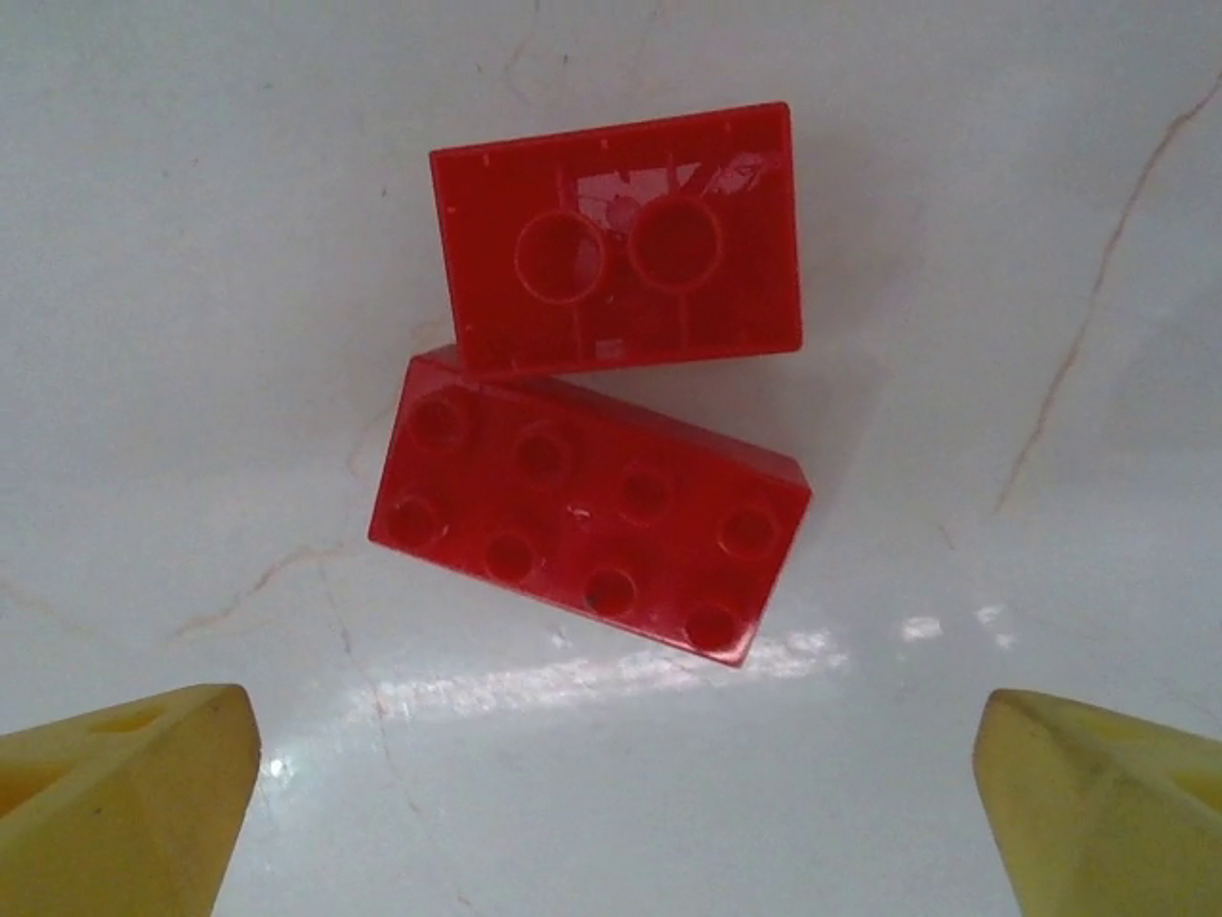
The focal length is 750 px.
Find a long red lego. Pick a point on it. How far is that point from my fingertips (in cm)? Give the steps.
Where the fingertips would meet: at (618, 727), depth ≈ 9.4 cm
Long red lego: at (566, 495), depth ≈ 11.3 cm
Forward = object depth - fingertip depth = 11.3 - 9.4 = 1.9 cm
Right of the fingertips ≈ -0.8 cm
Down from the fingertips ≈ -2.8 cm
Total distance = sqrt(forward^2 + right^2 + down^2) = sqrt(1.9^2 + (-0.8)^2 + (-2.8)^2) = 3.5 cm
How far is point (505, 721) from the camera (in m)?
0.147
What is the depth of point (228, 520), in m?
0.143
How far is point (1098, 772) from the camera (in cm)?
7.3
